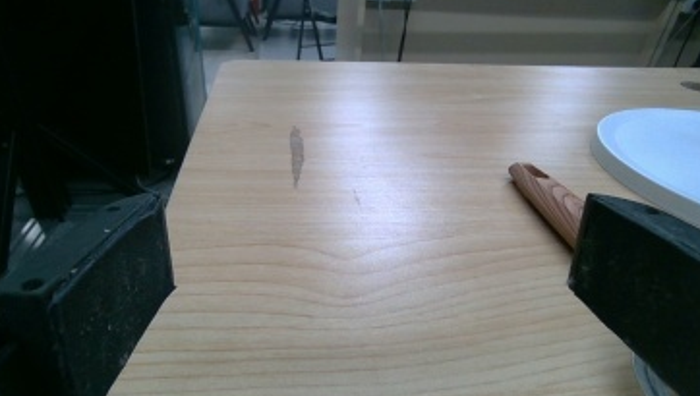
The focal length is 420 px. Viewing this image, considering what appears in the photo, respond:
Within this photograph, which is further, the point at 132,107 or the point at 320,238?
the point at 132,107

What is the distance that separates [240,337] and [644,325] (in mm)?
126

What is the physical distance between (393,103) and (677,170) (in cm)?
21.2

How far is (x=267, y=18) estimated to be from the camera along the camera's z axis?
3232 millimetres

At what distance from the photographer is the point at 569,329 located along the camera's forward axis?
0.567 feet

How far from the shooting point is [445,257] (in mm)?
204

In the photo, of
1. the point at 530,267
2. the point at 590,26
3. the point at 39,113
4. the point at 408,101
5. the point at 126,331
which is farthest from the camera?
the point at 590,26

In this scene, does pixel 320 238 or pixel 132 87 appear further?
pixel 132 87

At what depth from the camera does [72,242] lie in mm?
66

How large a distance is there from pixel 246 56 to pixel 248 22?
546 mm

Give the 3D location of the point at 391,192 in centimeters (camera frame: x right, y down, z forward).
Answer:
(2.4, -0.3, 25.3)

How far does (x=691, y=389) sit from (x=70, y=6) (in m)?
1.382

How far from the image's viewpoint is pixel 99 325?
6.3cm

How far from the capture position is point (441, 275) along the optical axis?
0.635 ft

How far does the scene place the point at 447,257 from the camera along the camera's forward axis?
205 millimetres

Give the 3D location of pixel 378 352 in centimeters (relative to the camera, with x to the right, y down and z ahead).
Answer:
(1.0, 5.7, 15.5)

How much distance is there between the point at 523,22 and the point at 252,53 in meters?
1.954

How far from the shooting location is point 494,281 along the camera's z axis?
19.3cm

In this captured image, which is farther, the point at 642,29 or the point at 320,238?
the point at 642,29

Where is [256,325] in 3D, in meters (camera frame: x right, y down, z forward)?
(-0.037, 0.050, 0.161)

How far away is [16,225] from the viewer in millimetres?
1150

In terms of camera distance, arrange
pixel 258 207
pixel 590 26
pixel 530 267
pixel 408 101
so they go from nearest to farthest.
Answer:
pixel 530 267, pixel 258 207, pixel 408 101, pixel 590 26

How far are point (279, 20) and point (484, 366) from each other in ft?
11.487
